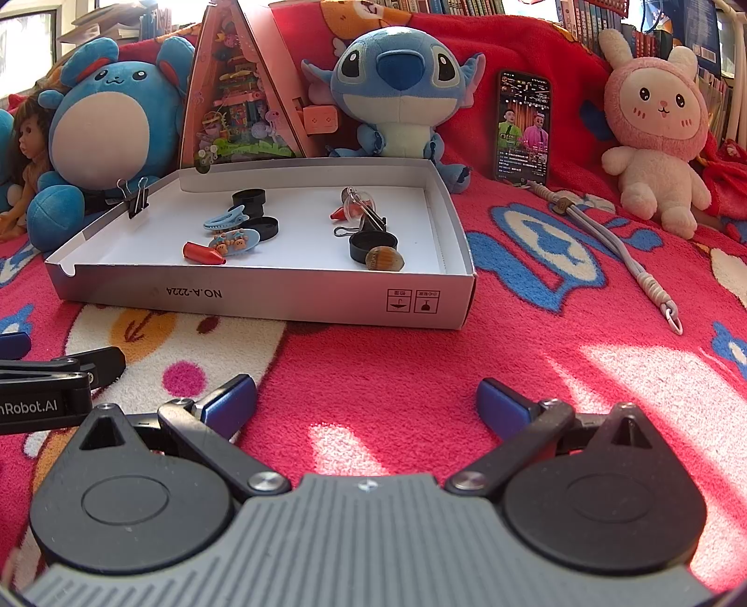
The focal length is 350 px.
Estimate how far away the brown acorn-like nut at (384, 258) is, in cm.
21.2
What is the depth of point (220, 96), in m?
0.327
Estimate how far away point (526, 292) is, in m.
0.208
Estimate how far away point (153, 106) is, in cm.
30.3
